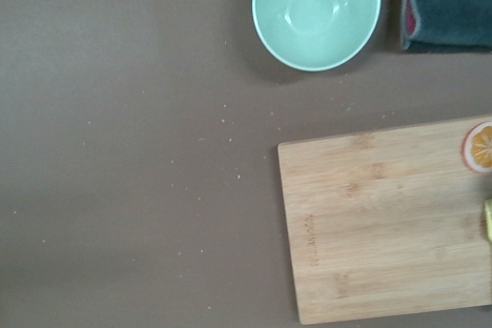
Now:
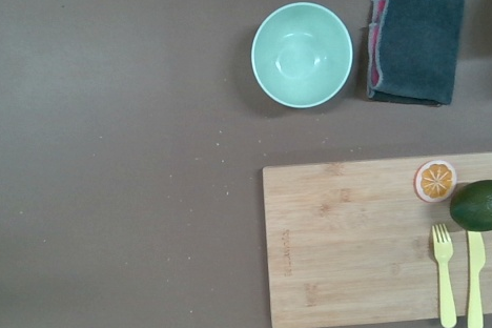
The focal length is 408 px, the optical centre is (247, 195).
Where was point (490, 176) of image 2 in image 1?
out of view
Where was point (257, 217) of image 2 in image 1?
[274, 201]
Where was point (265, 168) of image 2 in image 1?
[280, 145]
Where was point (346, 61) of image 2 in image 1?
[373, 5]
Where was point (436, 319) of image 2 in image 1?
[490, 305]
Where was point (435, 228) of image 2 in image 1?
[489, 203]
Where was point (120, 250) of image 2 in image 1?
[125, 247]
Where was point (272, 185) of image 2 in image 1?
[290, 165]
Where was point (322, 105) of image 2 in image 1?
[344, 65]
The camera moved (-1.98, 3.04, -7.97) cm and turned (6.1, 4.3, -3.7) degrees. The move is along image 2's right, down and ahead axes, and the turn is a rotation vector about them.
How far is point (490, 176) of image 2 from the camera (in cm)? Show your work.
In image 1: out of view, so can't triangulate
Depth ≈ 54.8 cm
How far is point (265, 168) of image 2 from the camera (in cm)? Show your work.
In image 1: (280, 145)
Lens distortion: small
Corrected for the turn = (280, 145) rotated by (-6.1, -4.3, 3.7) degrees = (251, 190)
Shift in y = 190 − 168 = 22 px
Pixels from centre = 190 − 195 = -5 px
Depth = (focal length × move down − pixels from centre × move ahead) / shift = (408 × 3.04 − (-5) × (-7.97)) / 22 = (1240.32 − 39.85) / 22 = 1200.47 / 22 = 54.6 cm
